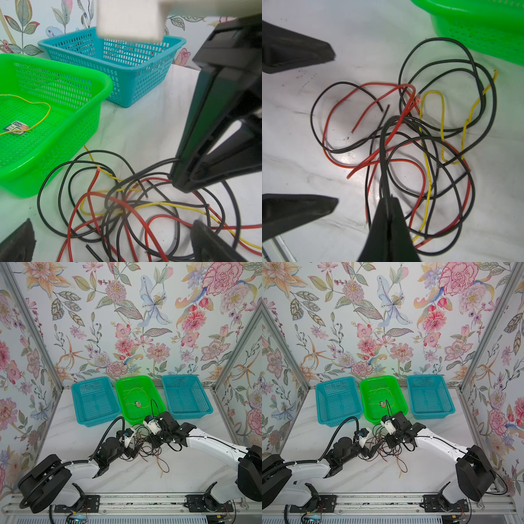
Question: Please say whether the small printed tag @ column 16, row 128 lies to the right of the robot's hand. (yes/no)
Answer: no

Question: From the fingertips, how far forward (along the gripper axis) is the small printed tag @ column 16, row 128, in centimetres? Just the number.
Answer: 25.4

